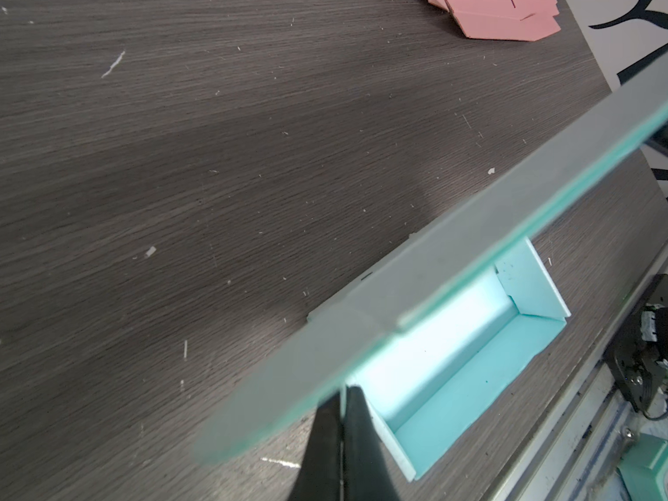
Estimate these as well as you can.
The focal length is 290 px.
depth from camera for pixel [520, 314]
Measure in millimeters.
Approx. 251 mm.
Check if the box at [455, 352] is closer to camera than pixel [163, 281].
No.
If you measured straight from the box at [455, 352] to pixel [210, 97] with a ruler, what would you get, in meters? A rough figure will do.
Approx. 0.26 m.
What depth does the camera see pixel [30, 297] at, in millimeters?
Approx. 153 mm.
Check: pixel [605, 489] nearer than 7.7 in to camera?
No.
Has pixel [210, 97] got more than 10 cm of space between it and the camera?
Yes.
